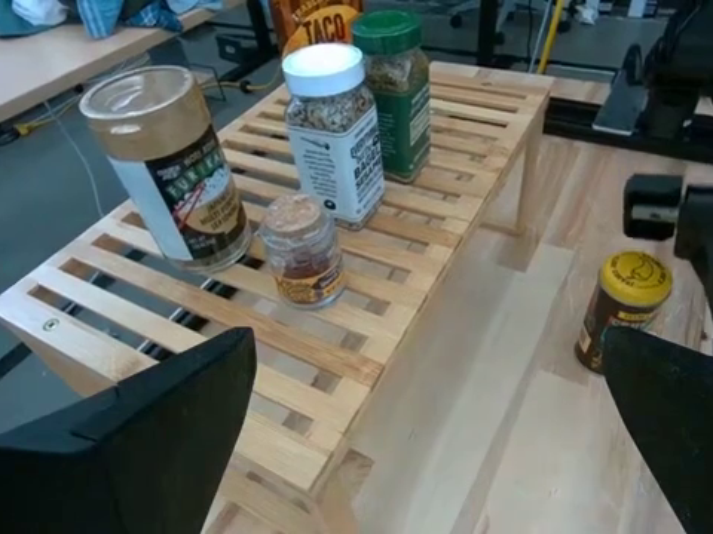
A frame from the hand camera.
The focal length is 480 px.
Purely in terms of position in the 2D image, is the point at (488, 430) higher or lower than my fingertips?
lower
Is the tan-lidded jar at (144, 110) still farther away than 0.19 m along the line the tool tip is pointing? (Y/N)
N
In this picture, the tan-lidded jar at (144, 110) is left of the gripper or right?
left
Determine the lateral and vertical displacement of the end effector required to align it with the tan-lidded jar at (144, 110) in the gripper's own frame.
4.8 in to the left / 2.0 in up
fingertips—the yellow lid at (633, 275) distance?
approx. 12.1 in
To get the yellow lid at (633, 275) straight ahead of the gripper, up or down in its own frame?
down
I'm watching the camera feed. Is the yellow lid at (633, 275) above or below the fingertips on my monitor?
above
